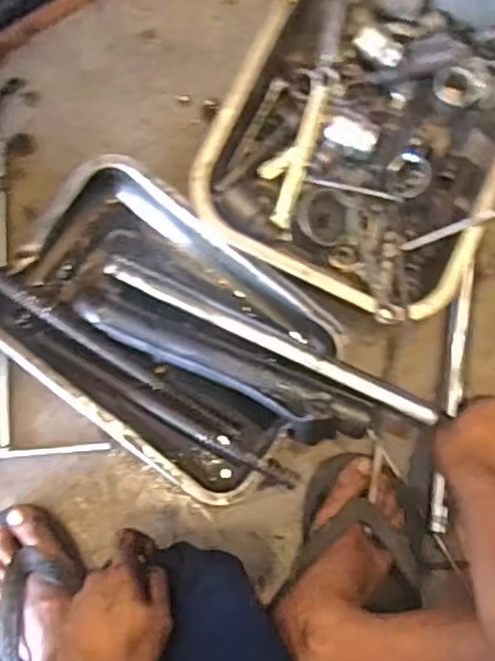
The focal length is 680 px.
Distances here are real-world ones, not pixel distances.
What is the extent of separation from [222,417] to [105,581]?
0.775 ft

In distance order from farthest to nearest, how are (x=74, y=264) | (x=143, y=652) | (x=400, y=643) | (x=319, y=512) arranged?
(x=74, y=264)
(x=319, y=512)
(x=400, y=643)
(x=143, y=652)

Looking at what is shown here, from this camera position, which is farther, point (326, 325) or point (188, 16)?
point (188, 16)

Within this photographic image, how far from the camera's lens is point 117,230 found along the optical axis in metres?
0.71

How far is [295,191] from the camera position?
2.388 feet

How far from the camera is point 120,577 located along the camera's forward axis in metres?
0.48

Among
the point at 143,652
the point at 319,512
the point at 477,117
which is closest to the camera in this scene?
the point at 143,652

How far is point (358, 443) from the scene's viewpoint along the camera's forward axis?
686 millimetres

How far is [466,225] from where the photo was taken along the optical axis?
674 millimetres

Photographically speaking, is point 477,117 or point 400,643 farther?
point 477,117

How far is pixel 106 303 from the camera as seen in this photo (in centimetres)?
66.8

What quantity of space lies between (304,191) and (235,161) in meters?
0.08

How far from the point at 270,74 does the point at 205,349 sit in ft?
0.97

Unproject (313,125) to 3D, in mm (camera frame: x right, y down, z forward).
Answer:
(66, -200, 731)

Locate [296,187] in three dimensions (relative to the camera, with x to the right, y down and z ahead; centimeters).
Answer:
(4.9, -14.0, 72.8)

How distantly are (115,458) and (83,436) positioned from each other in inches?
1.47

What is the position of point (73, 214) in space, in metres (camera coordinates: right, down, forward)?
(-0.169, -0.109, 0.691)

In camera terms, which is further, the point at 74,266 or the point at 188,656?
the point at 74,266

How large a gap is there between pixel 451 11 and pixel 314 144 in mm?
212

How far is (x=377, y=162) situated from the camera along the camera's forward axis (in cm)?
72.7

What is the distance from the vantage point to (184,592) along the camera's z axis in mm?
498

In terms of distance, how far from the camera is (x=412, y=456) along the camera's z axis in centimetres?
68.6

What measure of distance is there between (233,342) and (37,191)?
0.844ft
